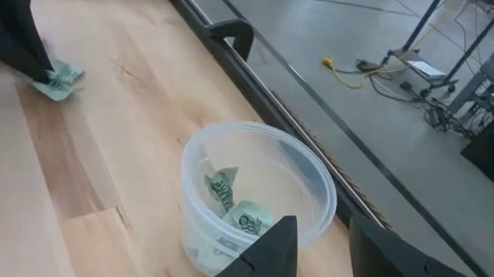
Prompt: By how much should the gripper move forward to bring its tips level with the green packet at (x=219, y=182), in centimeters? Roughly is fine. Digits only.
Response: 14

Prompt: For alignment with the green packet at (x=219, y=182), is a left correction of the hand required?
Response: yes

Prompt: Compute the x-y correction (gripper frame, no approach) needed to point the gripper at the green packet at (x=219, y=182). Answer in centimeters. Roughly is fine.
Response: left: 7, down: 4

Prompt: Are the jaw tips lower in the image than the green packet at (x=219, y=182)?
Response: yes

